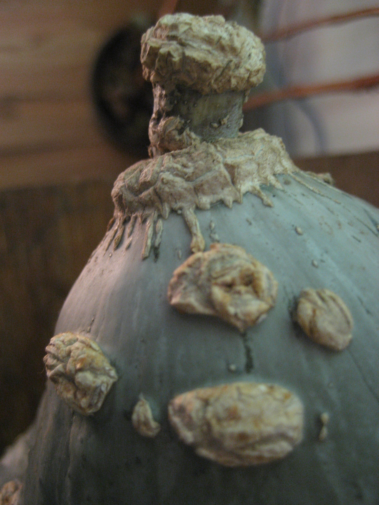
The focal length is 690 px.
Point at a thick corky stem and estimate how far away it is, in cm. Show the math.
Pixel: (198, 78)
Endpoints: (175, 149), (219, 16)
Size in the image = √((219 - 175)² + (149 - 16)²) = 140 px
Physical size ≈ 4.7 cm
Distance from the camera = focal length × physical size / size in the image = 690 × 4.7 / 140 = 23.2 cm
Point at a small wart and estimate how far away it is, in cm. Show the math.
Pixel: (239, 422)
Endpoints: (169, 418), (303, 426)
Size in the image = √((303 - 169)² + (426 - 418)²) = 134 px
Physical size ≈ 3.7 cm
Distance from the camera = focal length × physical size / size in the image = 690 × 3.7 / 134 = 19.1 cm
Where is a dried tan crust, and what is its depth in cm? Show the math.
Pixel: (197, 181)
Endpoints: (116, 211), (285, 151)
Size in the image = √((285 - 116)² + (211 - 151)²) = 179 px
Physical size ≈ 6.0 cm
Distance from the camera = focal length × physical size / size in the image = 690 × 6.0 / 179 = 23.1 cm
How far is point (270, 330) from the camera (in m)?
0.204
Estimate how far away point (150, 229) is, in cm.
22.5
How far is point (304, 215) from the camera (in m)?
0.226
